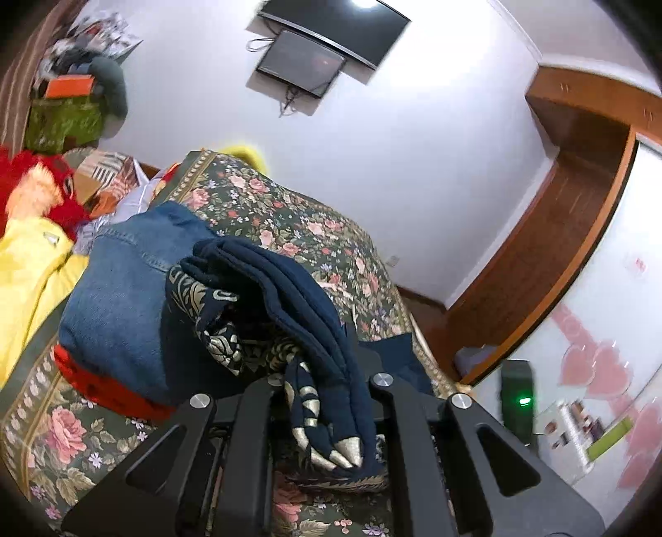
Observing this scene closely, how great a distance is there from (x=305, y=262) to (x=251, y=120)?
1054 mm

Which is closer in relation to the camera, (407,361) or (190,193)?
(407,361)

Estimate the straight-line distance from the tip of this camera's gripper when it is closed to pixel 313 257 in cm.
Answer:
47.9

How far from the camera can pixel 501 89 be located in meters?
1.20

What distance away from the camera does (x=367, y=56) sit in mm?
999

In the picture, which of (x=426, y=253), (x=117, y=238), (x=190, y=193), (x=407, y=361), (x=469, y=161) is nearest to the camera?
(x=117, y=238)

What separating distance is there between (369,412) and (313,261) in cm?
53.1

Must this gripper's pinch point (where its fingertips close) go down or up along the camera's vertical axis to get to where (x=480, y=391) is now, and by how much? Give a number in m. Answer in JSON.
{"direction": "down", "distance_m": 0.668}

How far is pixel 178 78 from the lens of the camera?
91.2 centimetres

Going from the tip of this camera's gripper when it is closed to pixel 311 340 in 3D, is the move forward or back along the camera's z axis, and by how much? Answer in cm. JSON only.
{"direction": "back", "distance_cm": 4.6}

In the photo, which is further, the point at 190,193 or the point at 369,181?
the point at 369,181

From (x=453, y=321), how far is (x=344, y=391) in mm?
2387

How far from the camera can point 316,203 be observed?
2.775 feet

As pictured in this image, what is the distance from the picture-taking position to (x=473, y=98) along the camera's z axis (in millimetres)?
1237

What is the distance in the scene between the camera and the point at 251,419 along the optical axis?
0.204ft

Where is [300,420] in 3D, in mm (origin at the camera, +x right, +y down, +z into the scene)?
(-10, 48, 68)

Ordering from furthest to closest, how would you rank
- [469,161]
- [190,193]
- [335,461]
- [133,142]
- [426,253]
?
[426,253], [469,161], [133,142], [190,193], [335,461]

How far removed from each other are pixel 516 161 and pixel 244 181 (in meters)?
2.10

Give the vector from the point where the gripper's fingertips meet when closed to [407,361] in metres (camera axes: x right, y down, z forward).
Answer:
(0.115, 0.110, 0.225)

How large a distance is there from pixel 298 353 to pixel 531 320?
53.89 inches

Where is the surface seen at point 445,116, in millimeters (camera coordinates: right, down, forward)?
(728, -965, 1309)

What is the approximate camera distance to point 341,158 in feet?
4.58

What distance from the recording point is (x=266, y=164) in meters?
1.34

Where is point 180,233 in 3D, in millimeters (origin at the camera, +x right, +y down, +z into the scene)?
(-185, -40, 269)

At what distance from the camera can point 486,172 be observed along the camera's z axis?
1.59m

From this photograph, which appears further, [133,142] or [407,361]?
[133,142]
